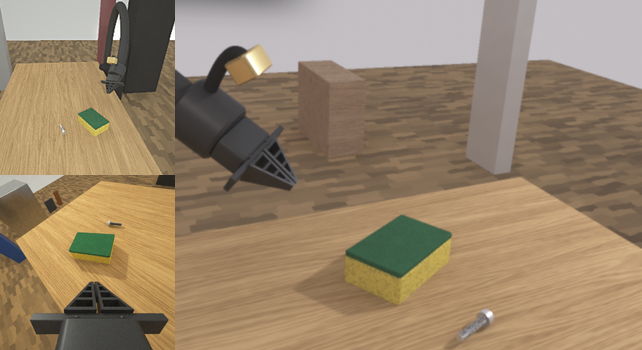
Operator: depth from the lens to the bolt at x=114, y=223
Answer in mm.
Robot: 268
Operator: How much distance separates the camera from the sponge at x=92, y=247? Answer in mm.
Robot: 203
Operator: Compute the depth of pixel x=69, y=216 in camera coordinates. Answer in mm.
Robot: 359
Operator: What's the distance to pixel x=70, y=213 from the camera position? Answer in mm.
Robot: 369
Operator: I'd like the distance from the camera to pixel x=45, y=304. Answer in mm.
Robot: 1108
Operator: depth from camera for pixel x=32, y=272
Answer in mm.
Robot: 1409
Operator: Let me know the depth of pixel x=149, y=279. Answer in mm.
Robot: 177
